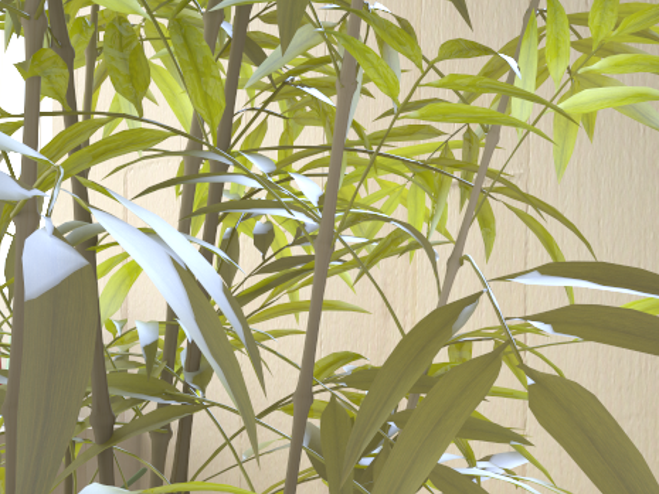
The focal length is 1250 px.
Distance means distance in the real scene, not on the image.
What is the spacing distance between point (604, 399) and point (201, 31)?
527 mm

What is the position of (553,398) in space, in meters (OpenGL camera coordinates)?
(0.08, -0.06, -0.47)

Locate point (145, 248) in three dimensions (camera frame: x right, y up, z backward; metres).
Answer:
(-0.06, 0.00, -0.43)

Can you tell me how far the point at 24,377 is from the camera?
0.35 meters

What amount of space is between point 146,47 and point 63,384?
1.66 metres

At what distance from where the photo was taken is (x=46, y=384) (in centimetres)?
35

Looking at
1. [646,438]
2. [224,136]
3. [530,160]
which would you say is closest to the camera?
[224,136]

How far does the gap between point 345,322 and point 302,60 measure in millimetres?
602

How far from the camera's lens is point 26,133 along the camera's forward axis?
606mm

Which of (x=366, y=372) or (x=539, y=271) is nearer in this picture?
(x=539, y=271)

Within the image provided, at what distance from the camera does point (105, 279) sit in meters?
2.05

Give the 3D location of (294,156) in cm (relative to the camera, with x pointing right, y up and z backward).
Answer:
(-2, 6, -85)

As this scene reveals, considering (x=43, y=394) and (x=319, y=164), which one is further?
(x=319, y=164)

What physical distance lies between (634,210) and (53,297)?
843 mm

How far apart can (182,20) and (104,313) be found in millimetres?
260

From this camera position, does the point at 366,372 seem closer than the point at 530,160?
Yes

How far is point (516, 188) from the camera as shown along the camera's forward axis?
30.4 inches

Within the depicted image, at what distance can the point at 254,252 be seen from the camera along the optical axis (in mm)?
1679

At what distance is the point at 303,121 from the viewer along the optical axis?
34.9 inches

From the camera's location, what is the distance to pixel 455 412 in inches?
18.8

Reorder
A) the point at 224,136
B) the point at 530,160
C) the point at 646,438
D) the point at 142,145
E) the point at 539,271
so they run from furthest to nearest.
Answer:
the point at 530,160
the point at 646,438
the point at 224,136
the point at 142,145
the point at 539,271

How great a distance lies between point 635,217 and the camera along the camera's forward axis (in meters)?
1.13

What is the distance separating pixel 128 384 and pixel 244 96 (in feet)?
3.28
